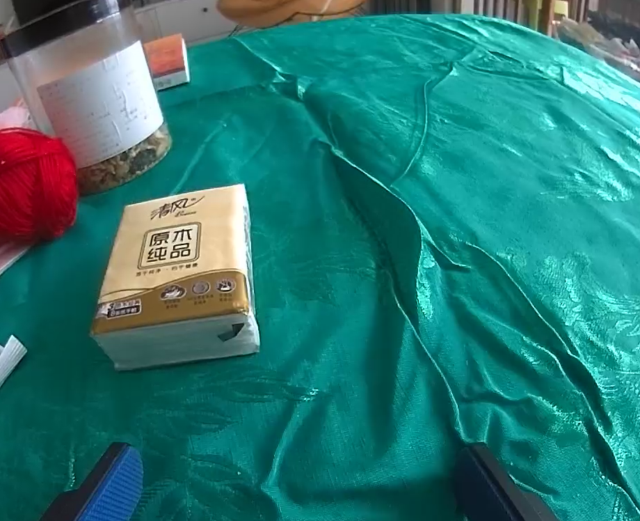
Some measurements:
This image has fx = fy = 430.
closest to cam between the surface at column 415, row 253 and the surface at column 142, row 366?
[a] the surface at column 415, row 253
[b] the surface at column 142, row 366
[b]
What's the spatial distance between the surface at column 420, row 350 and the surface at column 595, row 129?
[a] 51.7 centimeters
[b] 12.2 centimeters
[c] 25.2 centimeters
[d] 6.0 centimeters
[c]
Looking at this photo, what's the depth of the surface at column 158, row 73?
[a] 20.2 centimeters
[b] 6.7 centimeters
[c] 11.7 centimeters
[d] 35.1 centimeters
[d]
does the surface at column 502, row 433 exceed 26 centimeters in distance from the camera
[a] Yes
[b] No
[b]
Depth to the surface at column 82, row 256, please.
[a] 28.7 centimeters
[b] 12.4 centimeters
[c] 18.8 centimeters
[c]
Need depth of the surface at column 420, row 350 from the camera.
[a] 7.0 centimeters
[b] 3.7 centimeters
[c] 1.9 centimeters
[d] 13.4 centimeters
[d]
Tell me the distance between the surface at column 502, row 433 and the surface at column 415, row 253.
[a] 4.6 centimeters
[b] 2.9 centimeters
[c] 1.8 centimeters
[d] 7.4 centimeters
[d]
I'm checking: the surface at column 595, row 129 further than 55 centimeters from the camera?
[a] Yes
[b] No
[b]
